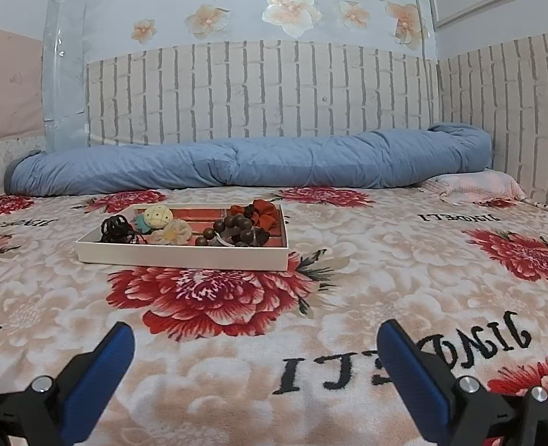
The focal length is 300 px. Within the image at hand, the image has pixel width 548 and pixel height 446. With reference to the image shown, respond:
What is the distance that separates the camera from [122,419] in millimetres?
154

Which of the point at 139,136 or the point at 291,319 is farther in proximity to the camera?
the point at 139,136

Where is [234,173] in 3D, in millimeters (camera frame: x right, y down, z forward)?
(-126, -159, 940)

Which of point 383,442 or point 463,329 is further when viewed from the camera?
point 463,329

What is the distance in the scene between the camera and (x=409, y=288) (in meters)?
0.339

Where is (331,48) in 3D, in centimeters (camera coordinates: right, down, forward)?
(29.0, -83.9, 123.3)

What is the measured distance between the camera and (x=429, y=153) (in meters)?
0.916

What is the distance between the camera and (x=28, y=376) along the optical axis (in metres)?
0.166

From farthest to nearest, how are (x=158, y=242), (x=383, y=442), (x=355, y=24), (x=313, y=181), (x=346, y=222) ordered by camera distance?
(x=355, y=24), (x=313, y=181), (x=346, y=222), (x=158, y=242), (x=383, y=442)

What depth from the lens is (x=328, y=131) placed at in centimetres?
135.5

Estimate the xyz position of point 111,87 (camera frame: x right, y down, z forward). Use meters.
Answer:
(-0.795, -0.690, 1.202)

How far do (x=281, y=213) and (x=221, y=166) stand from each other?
0.449 meters

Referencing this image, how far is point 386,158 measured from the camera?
0.944 metres

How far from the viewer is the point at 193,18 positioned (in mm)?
1141

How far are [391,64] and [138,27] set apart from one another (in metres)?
1.275

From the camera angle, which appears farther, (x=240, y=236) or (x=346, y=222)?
(x=346, y=222)

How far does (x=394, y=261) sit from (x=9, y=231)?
83.4 cm

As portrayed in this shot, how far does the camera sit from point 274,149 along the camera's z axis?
99.0cm

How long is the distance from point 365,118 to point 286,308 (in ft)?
4.167

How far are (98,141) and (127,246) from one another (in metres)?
1.208

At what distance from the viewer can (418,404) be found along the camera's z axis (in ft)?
0.217

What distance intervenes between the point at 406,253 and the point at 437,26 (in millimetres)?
1497

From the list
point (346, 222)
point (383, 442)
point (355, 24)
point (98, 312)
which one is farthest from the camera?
point (355, 24)
